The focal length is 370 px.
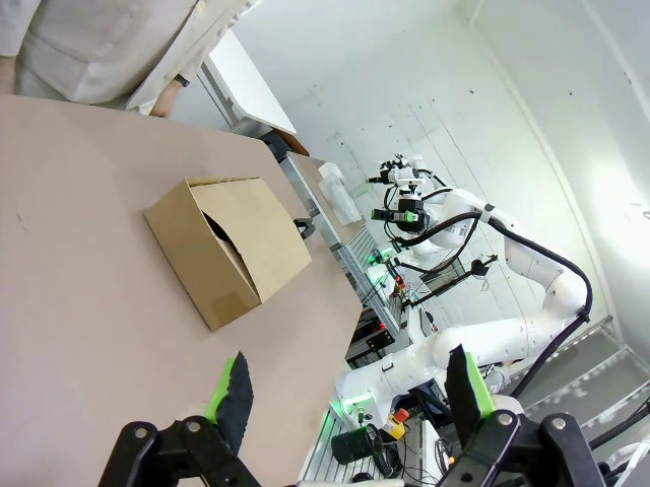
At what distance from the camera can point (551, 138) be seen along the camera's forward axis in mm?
2738

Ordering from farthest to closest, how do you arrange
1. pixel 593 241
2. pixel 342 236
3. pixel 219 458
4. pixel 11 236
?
1. pixel 593 241
2. pixel 342 236
3. pixel 11 236
4. pixel 219 458

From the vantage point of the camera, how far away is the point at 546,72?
7.182 ft

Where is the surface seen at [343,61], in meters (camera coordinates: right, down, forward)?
(0.156, -1.621, 2.896)

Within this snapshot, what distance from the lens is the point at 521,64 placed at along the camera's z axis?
8.141 feet

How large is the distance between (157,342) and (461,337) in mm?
711

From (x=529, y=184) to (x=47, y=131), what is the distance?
354.3cm

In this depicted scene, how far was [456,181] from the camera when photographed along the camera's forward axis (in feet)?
10.427

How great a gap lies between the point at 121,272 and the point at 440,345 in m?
0.761

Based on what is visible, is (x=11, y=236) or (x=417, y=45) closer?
(x=11, y=236)

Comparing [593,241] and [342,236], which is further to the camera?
[593,241]

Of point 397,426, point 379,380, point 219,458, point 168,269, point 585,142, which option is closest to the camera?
point 219,458

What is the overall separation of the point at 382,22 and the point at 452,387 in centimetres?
304.5

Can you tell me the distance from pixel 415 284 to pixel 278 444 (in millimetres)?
2409

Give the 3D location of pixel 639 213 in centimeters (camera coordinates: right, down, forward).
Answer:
(221.6, -25.1, 191.4)

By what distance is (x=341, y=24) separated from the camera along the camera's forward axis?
2291 mm

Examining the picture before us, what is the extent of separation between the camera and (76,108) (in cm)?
40.3

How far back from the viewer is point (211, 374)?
16.17 inches

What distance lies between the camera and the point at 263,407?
0.460 m

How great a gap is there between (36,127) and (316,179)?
1849 millimetres

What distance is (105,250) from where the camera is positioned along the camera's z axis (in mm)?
359

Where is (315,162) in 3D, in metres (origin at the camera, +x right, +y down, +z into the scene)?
(-0.068, -0.565, 2.366)

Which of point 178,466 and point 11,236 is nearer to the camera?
point 178,466
